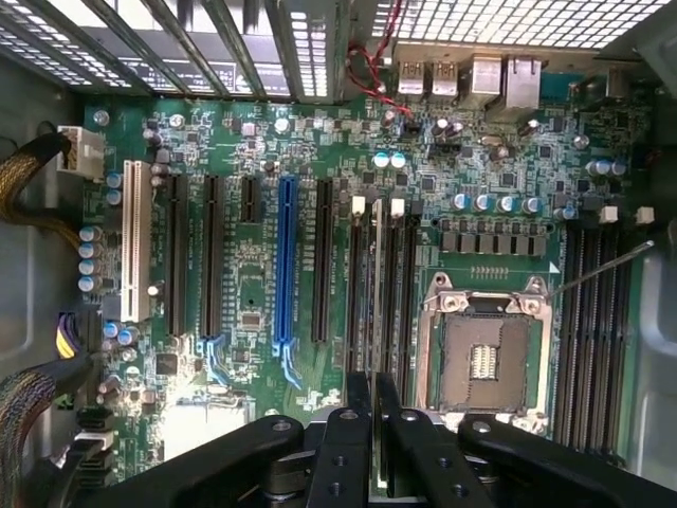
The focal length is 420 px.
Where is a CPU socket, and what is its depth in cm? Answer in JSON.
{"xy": [486, 355], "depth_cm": 23.9}
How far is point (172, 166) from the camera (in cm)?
23.3
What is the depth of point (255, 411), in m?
0.240
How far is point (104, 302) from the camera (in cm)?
23.1
